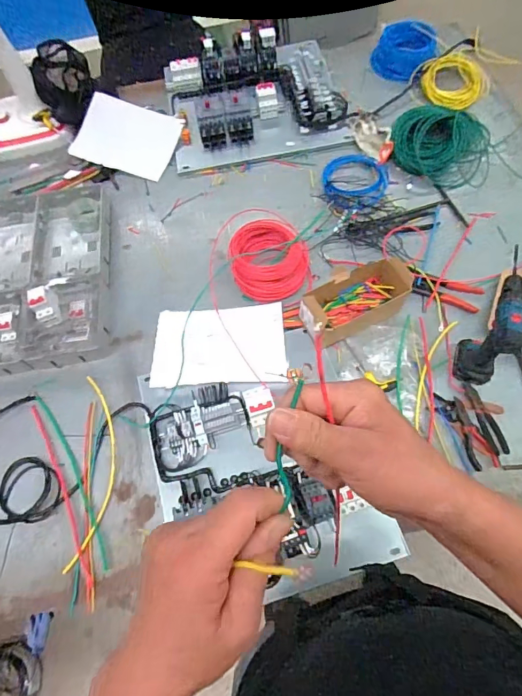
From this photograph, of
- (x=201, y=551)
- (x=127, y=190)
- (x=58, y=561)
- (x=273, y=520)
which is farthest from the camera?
(x=127, y=190)

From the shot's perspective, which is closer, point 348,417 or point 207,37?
point 348,417

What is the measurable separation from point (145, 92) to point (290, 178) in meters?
0.65

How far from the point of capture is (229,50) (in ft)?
4.25

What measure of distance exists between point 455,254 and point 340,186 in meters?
0.34

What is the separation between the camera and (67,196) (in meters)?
1.17

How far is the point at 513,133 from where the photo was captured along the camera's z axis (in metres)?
1.20

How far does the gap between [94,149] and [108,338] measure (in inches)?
24.47

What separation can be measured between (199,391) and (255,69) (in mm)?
1050

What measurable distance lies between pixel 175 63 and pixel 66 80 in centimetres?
32.9

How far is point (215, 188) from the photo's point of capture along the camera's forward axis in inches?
46.28

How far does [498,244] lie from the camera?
1.05m

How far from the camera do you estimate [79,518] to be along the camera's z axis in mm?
837

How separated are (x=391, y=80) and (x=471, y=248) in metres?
0.69

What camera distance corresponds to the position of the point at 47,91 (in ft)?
4.11

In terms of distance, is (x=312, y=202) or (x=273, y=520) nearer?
(x=273, y=520)

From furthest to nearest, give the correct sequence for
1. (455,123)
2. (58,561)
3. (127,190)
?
(127,190)
(455,123)
(58,561)

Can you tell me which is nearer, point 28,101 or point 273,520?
point 273,520

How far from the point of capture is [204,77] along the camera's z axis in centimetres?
132.3

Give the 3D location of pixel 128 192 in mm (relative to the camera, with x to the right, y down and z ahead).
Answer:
(-373, -438, 1201)

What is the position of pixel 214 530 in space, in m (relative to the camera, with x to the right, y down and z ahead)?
(-0.027, 0.105, 0.246)

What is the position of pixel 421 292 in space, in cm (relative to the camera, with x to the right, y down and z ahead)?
(37.3, -12.9, 99.6)

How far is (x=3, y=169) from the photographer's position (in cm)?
126.0
